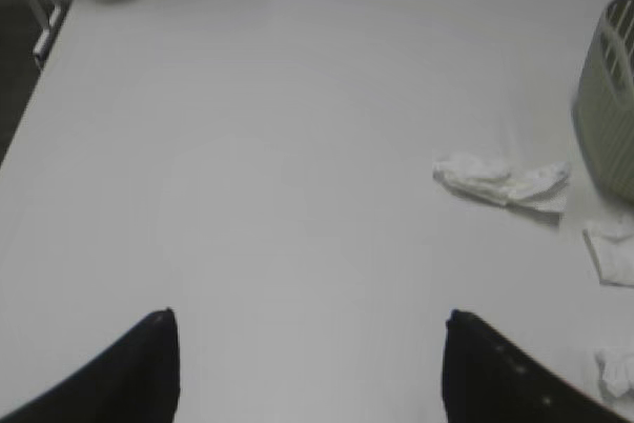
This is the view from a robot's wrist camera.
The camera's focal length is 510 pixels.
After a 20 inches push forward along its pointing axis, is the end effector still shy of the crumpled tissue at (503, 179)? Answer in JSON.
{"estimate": false}
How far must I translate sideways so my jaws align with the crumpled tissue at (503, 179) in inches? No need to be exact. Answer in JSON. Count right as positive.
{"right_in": 6}
